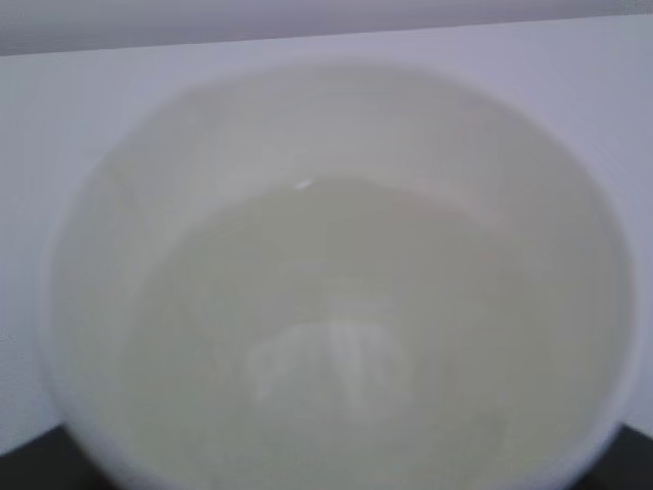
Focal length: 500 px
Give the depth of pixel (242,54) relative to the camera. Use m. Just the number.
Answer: 0.293
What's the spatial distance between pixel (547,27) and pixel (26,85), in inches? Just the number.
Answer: 12.0
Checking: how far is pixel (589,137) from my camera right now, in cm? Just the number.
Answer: 22.3
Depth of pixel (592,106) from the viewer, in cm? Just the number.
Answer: 24.2
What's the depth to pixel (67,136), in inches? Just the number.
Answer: 9.2
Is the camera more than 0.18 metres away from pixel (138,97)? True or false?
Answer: True
